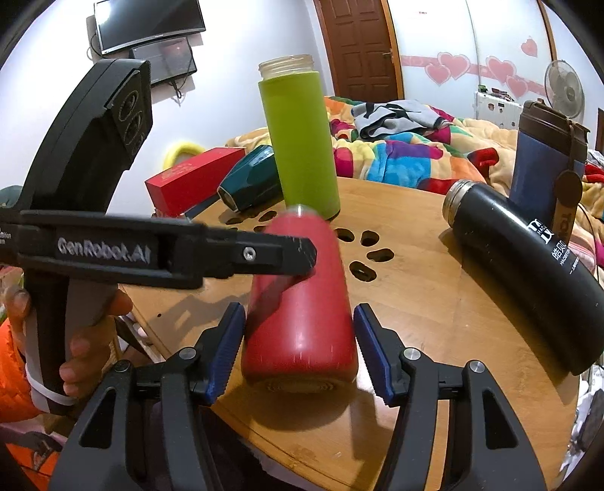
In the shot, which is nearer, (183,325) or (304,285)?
(304,285)

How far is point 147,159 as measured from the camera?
1047mm

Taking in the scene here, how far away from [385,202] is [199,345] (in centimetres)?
26.4

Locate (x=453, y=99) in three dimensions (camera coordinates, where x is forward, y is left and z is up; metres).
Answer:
(1.310, -1.312, 1.271)

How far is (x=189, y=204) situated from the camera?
1.793 feet

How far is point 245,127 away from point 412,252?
1.745 meters

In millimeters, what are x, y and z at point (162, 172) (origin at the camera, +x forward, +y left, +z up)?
(579, 396, 230)

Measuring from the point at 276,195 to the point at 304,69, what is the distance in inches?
7.38

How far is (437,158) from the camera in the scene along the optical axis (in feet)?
1.389

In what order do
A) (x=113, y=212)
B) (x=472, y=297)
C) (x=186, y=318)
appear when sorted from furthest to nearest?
(x=113, y=212) > (x=186, y=318) > (x=472, y=297)

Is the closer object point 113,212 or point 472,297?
point 472,297

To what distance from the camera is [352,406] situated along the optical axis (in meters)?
0.114

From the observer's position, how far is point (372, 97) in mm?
2172

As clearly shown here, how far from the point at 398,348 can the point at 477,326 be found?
0.360 feet

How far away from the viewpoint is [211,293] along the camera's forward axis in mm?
210

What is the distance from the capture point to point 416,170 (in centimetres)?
42.8

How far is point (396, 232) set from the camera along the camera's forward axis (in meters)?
0.227

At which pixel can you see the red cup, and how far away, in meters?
[302, 302], 0.108 meters
